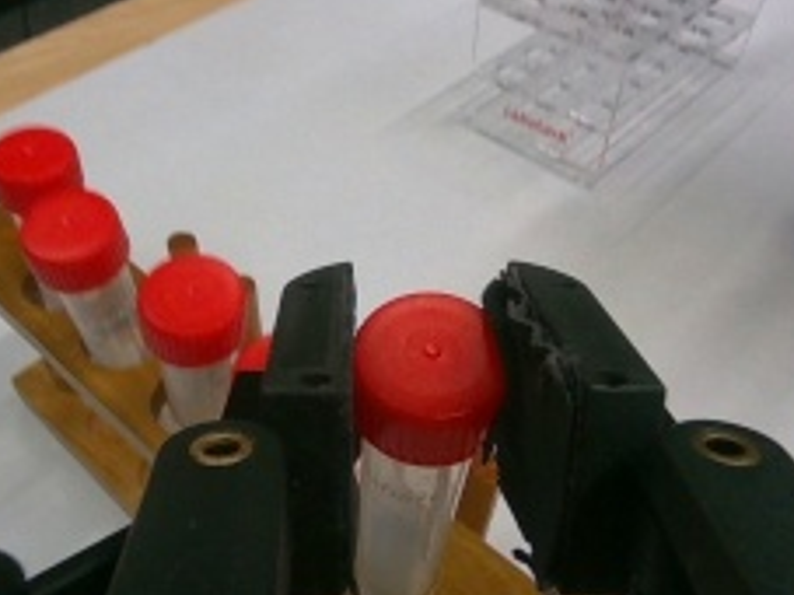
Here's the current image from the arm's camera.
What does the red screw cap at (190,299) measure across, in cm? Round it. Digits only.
2
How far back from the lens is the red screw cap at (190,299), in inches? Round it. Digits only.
6
